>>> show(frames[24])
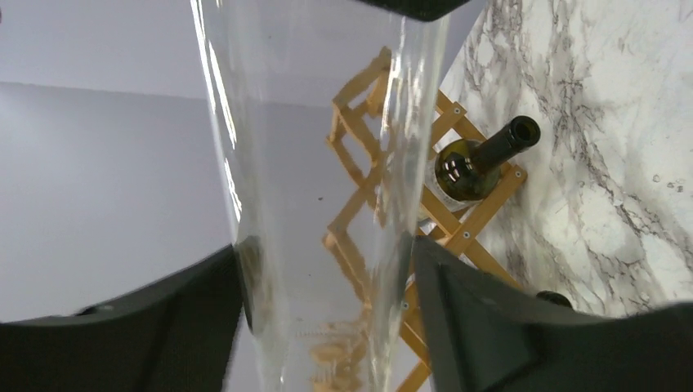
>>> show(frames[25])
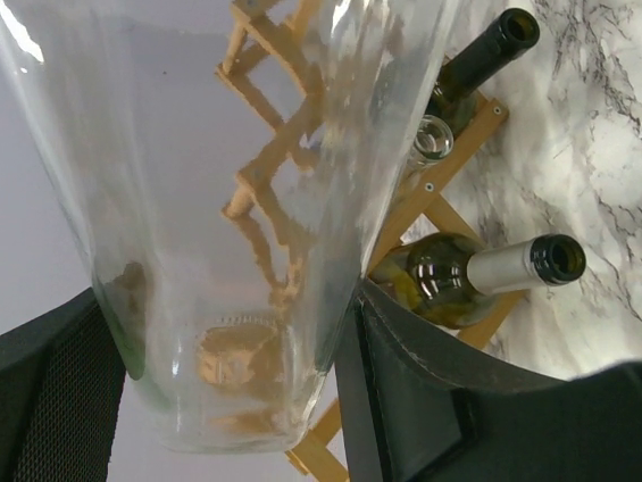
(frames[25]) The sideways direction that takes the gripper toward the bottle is right.
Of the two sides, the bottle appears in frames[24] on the right.
